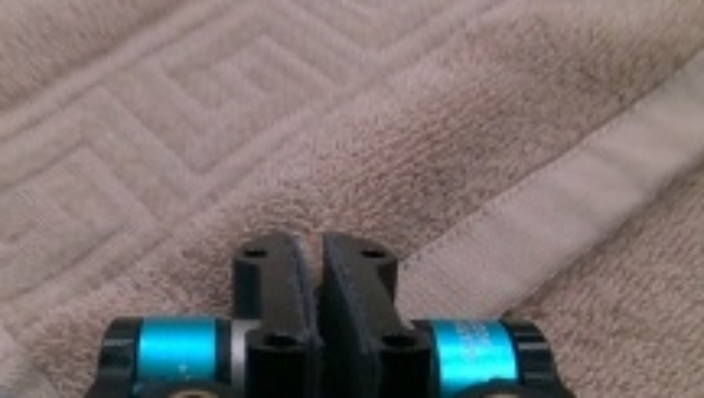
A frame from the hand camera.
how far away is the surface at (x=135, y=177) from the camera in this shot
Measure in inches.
5.3 inches
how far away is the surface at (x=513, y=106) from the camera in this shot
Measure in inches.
5.8 inches
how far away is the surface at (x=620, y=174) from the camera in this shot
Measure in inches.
5.4 inches
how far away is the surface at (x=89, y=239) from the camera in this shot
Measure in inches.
4.9 inches
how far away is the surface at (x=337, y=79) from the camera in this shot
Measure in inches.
6.0 inches
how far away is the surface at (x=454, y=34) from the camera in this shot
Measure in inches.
6.5 inches
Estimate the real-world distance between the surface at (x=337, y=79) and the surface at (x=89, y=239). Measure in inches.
2.4 inches
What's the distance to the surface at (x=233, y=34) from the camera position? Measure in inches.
6.3 inches
